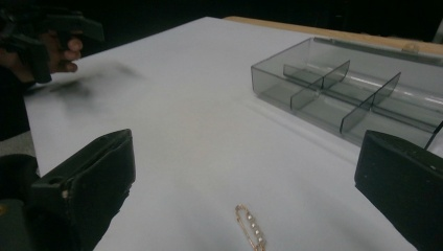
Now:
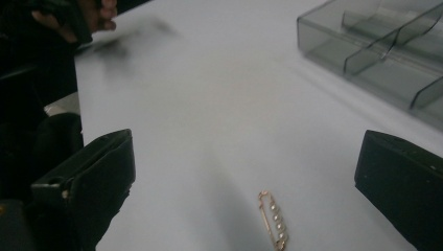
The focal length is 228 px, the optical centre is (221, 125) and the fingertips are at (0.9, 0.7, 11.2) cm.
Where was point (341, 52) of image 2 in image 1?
[287, 92]
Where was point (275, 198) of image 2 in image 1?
[250, 210]
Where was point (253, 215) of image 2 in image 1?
[230, 228]
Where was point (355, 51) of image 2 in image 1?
[298, 91]
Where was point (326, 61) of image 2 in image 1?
[275, 100]
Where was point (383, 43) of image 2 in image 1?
[315, 86]
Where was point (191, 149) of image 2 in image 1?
[165, 176]
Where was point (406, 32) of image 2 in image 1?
[329, 80]
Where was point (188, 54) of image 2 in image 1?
[154, 94]
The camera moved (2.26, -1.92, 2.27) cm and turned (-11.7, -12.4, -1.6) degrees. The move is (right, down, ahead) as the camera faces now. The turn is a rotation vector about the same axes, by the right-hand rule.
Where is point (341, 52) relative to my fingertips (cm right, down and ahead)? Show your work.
Same point in image 1: (287, 92)
Lens distortion: small
With the camera's turn undone = (287, 92) rotated by (11.7, 12.4, 1.6) degrees = (353, 39)
Disparity in y = 39 − 52 = -13 px
Pixels from centre = 39 − 125 = -86 px
Depth = (focal length × move down − pixels from centre × move ahead) / disparity = (228 × (-1.92) − (-86) × 2.27) / (-13) = (-437.76 − (-195.22)) / (-13) = -242.54 / (-13) = 18.7 cm
Right of the camera = (x − centre x) × depth / focal length = (341 − 221) × 18.7 / 228 = 9.8 cm
Down from the camera = (y − centre y) × depth / focal length = (52 − 125) × 18.7 / 228 = -6.0 cm
From the fingertips = (right, down, depth) − fingertips = (9.8, -6.0, 18.7) − (0.9, 0.7, 11.2) = (8.9, -6.7, 7.5) cm
Between the fingers? no
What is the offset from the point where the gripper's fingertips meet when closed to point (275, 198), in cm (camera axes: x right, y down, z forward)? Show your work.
Same point in image 1: (250, 210)
Lens distortion: small
With the camera's turn undone = (250, 210) rotated by (11.7, 12.4, 1.6) degrees = (298, 164)
Disparity in y = 164 − 198 = -34 px
Pixels from centre = 164 − 125 = 39 px
Depth = (focal length × move down − pixels from centre × move ahead) / disparity = (228 × (-1.92) − 39 × 2.27) / (-34) = (-437.76 − 88.53) / (-34) = -526.29 / (-34) = 15.5 cm
Right of the camera = (x − centre x) × depth / focal length = (275 − 221) × 15.5 / 228 = 3.7 cm
Down from the camera = (y − centre y) × depth / focal length = (198 − 125) × 15.5 / 228 = 5.0 cm
From the fingertips = (right, down, depth) − fingertips = (3.7, 5.0, 15.5) − (0.9, 0.7, 11.2) = (2.8, 4.3, 4.3) cm
Between the fingers? no
